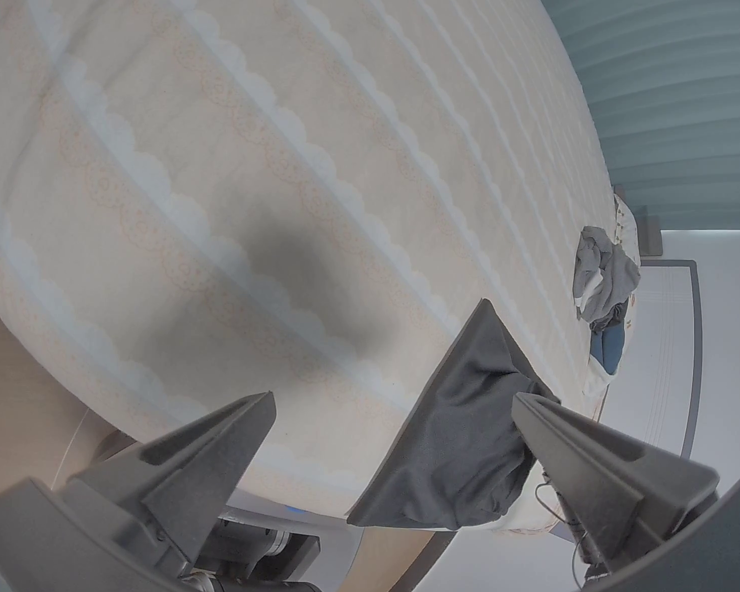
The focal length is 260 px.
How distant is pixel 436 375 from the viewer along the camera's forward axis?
0.714 feet

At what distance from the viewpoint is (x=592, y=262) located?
0.445 meters

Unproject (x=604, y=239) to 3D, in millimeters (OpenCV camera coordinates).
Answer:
(537, -122, 453)

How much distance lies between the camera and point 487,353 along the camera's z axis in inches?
9.55

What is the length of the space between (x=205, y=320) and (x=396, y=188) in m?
0.148

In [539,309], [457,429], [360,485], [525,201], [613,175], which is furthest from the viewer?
[613,175]

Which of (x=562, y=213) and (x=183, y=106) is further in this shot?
(x=562, y=213)

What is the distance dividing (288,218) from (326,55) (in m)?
0.121

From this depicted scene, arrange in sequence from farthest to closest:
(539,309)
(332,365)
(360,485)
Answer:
(539,309), (360,485), (332,365)

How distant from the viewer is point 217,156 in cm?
11.3

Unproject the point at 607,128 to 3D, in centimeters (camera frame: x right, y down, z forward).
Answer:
(124.6, -86.5, 87.8)

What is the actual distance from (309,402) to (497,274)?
0.225 meters

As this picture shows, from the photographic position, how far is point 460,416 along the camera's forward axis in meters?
0.218

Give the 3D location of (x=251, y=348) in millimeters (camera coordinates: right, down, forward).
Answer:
(-63, 28, 133)

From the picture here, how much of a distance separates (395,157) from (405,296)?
0.340 ft

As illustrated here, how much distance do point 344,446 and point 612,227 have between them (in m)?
1.287

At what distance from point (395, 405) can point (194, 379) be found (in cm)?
13.8

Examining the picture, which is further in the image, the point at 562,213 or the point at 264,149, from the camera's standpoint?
the point at 562,213

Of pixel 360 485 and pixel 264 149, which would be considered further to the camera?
pixel 360 485

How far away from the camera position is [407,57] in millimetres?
172

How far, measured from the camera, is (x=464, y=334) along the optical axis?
0.749 feet

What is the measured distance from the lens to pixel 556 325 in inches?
15.63

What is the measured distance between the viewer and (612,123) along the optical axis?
32.91 inches
